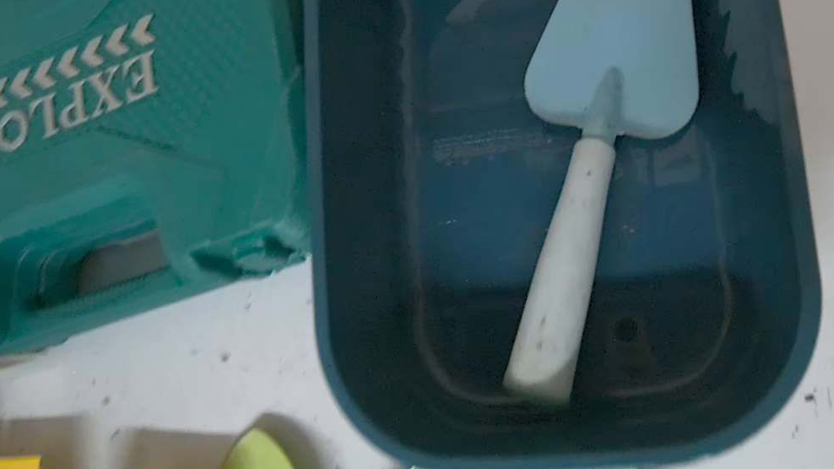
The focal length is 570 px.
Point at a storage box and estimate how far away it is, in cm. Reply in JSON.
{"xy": [356, 143], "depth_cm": 23.7}
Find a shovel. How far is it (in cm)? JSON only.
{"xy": [614, 37], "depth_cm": 25.0}
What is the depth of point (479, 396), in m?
0.250
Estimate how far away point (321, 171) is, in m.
0.212
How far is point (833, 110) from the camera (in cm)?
23.8
